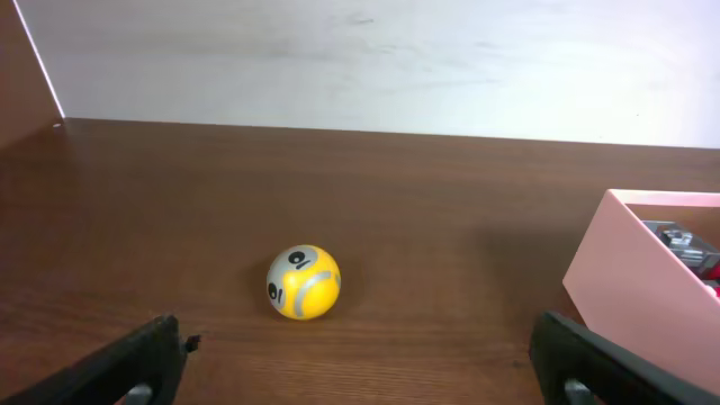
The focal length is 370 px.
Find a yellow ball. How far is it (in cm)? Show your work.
Location: (304, 275)
Edges: (303, 245), (303, 320)
Apparent size = 320 − 245 = 75 px
Actual size ≈ 5.7 cm
Depth = focal length × actual size ÷ apparent size = 370 × 5.7 ÷ 75 = 28.1 cm
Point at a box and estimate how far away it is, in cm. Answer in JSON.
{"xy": [646, 304], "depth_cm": 23.5}
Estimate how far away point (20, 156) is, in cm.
51.7
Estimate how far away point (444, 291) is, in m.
0.328
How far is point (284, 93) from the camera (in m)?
0.595
